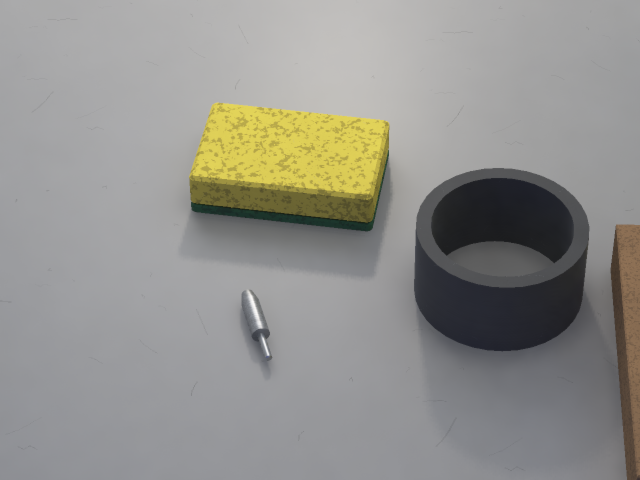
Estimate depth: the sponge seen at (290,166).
~120.1 cm.

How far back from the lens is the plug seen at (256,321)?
~113.9 cm.

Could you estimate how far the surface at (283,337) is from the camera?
~114.4 cm.

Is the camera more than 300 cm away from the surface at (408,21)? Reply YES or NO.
NO.

